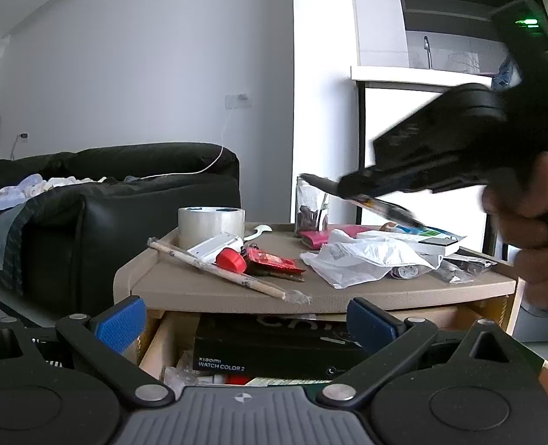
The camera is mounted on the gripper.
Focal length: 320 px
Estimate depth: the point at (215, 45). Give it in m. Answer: 1.68 metres
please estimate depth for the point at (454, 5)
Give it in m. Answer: 1.25 metres
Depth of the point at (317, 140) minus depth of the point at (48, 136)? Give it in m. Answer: -1.06 metres
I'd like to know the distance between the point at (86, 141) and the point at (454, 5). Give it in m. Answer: 2.62 metres
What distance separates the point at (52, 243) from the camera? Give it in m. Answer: 0.79 metres
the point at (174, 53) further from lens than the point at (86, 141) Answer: No
